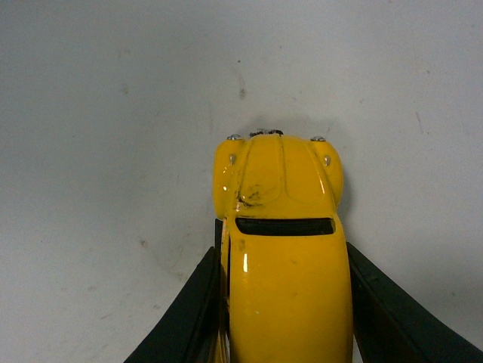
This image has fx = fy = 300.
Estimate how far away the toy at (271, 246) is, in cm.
8.7
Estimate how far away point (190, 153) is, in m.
0.128
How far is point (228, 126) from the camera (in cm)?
13.3
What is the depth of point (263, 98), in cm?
13.8
